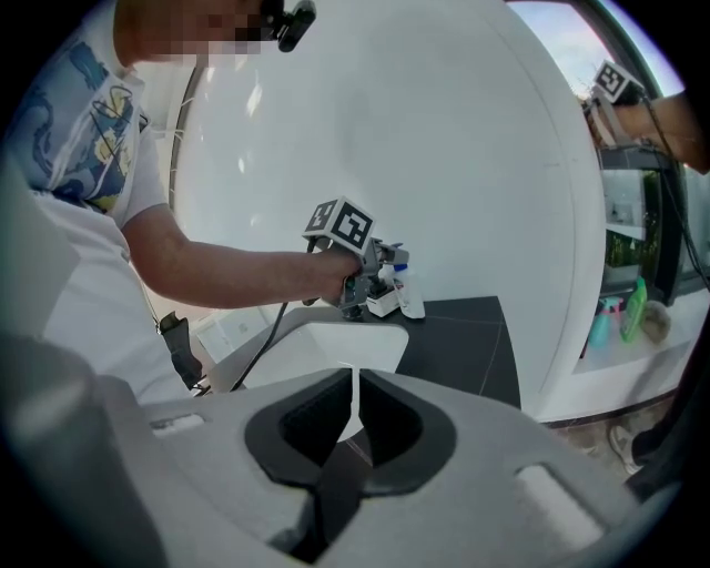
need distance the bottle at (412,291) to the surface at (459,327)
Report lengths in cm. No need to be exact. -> 12
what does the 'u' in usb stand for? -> universal
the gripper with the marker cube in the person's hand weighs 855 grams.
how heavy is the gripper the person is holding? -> it weighs 855 grams.
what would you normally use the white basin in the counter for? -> it's normally used for washing things or hands.
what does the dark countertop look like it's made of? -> it looks like dark tile or stone.
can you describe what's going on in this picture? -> someone in a white patterned top is reaching over a dark counter with a sink, holding a gripper device with a black and white marker cube on it. another arm with a similar marker cube shows up on the right, near a window ledge with a few bottles. the jaws of the camera's own gripper are at the bottom.
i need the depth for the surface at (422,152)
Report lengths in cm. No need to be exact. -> 30
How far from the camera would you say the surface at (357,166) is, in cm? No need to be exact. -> 38
